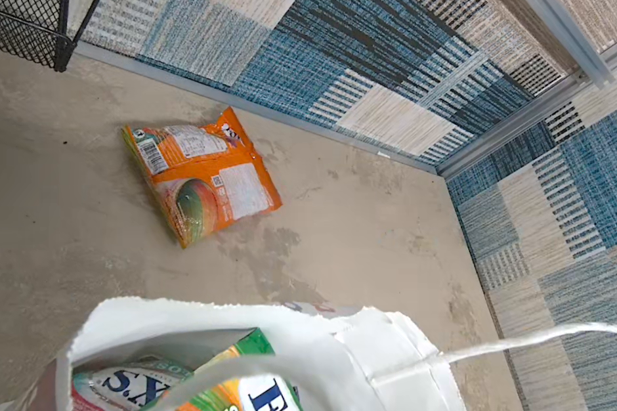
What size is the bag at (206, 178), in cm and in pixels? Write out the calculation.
Real span: about 11.9 cm
Edges: (182, 124), (227, 225)
Apparent span = sqrt((227 - 182)^2 + (225 - 124)^2) = 111 px
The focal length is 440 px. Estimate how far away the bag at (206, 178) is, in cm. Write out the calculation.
Distance from the camera = focal length * real span / apparent span = 440 * 11.9 / 111 = 47.2 cm
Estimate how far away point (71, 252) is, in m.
0.40
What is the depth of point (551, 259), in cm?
87.9
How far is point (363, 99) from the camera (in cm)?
76.9
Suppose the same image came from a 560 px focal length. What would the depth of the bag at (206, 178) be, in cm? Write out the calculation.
Distance from the camera = focal length * real span / apparent span = 560 * 11.9 / 111 = 60.0 cm
